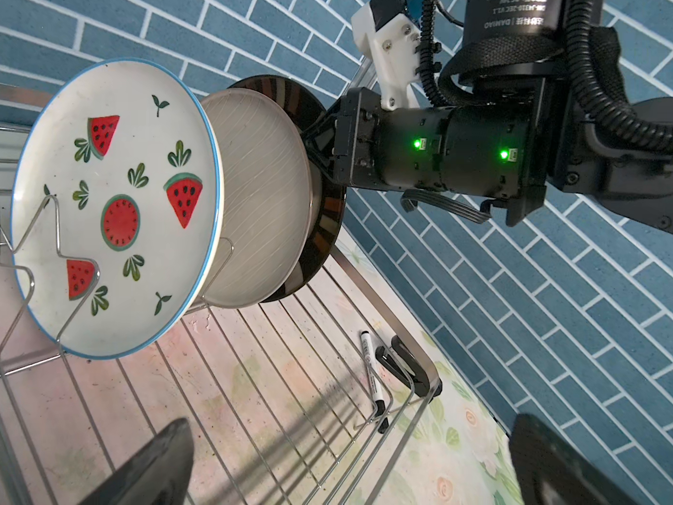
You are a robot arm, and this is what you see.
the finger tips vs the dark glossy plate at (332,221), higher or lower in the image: Lower.
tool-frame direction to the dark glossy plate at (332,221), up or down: Down.
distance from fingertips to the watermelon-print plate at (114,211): 254 millimetres.
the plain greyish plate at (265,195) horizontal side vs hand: Left.
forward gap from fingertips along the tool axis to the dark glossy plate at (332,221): 223 millimetres.
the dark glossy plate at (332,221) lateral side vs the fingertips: Left.
